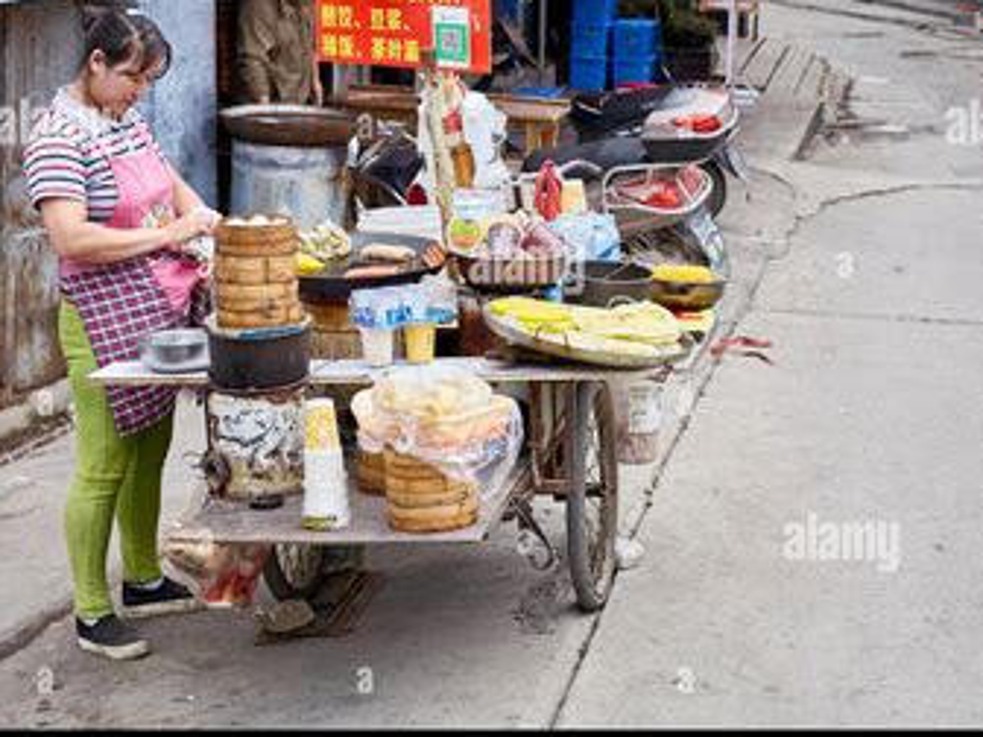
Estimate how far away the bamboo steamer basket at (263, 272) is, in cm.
571.9
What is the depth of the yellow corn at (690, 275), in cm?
723.8
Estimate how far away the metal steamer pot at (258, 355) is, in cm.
569.9
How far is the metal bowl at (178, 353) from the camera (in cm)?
583.6
